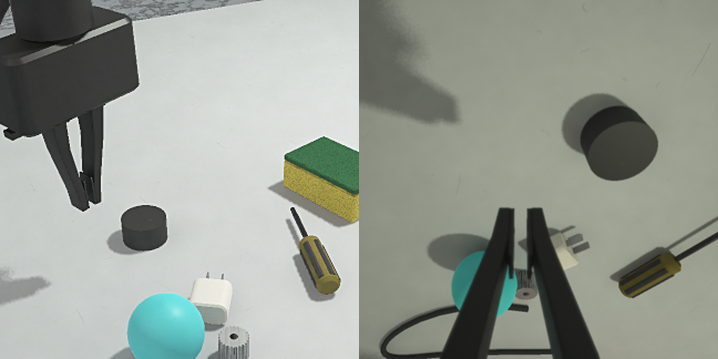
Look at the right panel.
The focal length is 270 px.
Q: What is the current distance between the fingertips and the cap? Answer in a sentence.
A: The cap is located 7.8 centimeters from the end effector's fingertips.
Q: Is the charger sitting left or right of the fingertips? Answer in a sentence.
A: To reach the charger, the hand has to go right.
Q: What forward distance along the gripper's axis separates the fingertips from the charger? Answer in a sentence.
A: Moving straight along its axis, the tool tip reaches the level of the charger after 5.7 centimeters.
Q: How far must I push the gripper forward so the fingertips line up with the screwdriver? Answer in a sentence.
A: Along the gripper's pointing direction, the screwdriver lies ahead of the fingertips by 6.3 centimeters.
